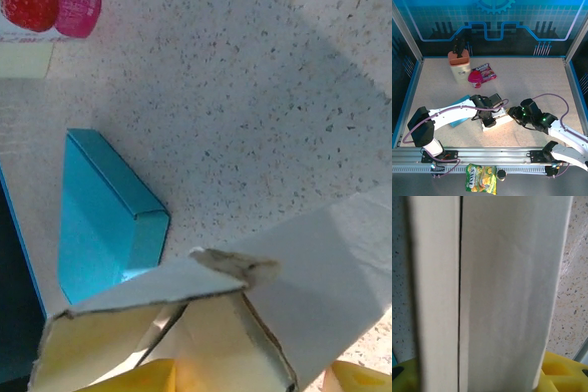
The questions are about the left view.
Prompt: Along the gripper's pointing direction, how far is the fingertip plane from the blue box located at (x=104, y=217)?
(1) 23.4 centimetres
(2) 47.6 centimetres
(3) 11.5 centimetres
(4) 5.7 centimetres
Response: (1)

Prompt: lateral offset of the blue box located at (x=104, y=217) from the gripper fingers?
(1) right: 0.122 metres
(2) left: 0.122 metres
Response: (2)

